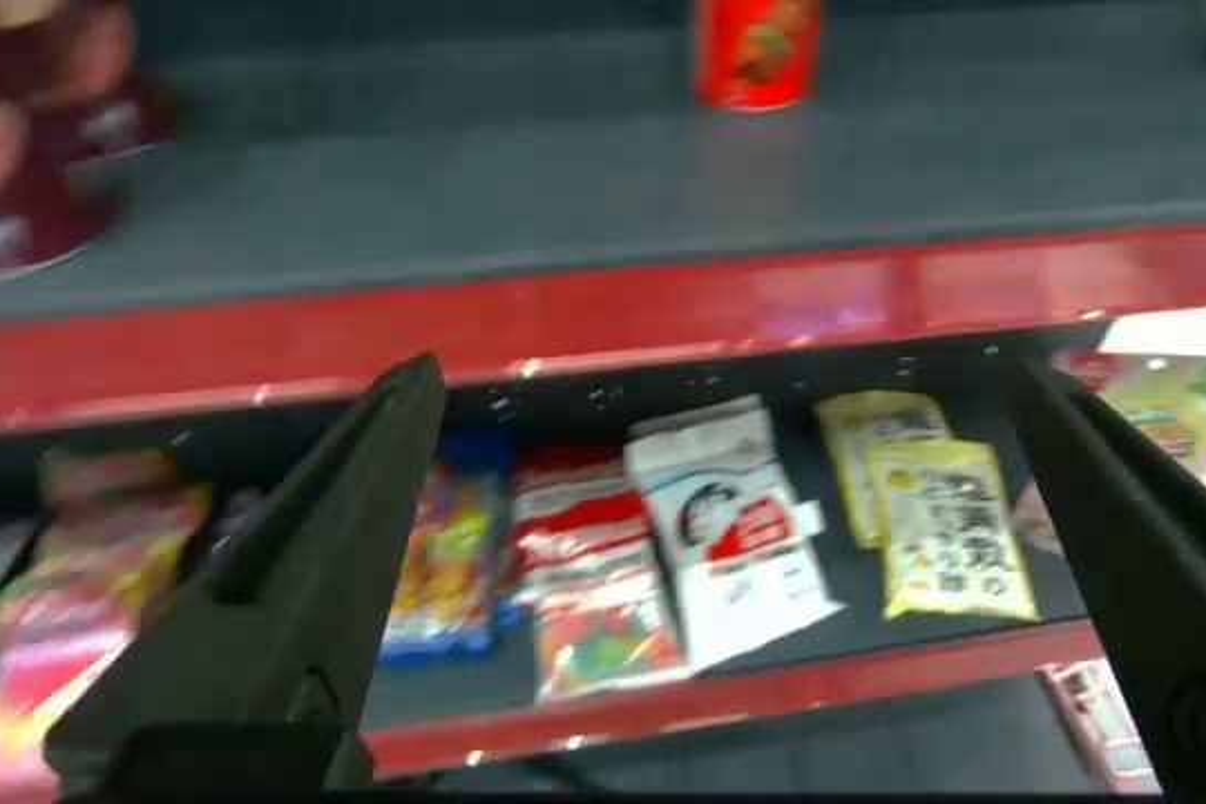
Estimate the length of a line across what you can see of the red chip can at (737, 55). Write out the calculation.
Physical span ~ 6.4 cm
Endpoints: (695, 55), (814, 55)
Span in the image = 814 - 695 = 119 px
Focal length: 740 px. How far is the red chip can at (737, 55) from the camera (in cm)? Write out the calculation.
Depth = focal length * physical span / span in the image = 740 * 6.4 / 119 = 39.8 cm
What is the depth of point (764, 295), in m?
0.307
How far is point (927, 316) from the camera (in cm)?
31.9
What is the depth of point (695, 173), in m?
0.353
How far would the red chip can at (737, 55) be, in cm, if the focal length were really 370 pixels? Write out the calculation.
Depth = focal length * physical span / span in the image = 370 * 6.4 / 119 = 19.9 cm
